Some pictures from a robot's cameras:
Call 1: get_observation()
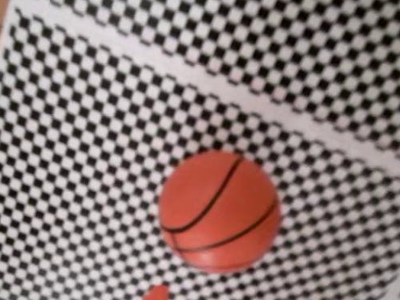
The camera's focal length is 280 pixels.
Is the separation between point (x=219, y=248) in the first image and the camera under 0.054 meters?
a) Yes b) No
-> b
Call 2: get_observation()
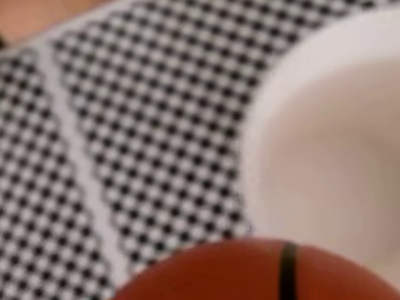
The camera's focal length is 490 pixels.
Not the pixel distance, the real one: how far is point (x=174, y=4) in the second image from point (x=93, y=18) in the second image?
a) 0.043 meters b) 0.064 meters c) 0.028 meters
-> a
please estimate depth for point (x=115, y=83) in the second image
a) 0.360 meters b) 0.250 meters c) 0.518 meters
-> b
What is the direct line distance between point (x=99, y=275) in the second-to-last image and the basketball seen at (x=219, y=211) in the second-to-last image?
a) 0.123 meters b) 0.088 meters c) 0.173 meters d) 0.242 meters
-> a
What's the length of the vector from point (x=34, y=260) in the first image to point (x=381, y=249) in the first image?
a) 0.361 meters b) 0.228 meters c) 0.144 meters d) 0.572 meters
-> b
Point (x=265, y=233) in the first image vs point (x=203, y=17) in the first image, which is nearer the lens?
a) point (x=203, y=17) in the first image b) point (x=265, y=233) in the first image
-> b
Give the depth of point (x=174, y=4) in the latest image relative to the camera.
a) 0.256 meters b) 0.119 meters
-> a
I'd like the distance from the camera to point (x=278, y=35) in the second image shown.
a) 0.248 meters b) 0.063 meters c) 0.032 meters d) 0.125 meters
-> a
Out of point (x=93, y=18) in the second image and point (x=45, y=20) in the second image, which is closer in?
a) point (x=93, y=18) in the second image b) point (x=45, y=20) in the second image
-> a
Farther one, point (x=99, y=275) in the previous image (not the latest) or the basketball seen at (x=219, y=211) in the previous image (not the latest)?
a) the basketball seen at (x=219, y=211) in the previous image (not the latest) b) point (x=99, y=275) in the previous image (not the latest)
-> b
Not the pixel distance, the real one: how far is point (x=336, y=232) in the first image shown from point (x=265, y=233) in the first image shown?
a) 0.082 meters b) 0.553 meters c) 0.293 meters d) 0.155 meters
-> a
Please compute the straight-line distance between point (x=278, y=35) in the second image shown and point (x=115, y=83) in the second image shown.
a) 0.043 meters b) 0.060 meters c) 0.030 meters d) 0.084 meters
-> d
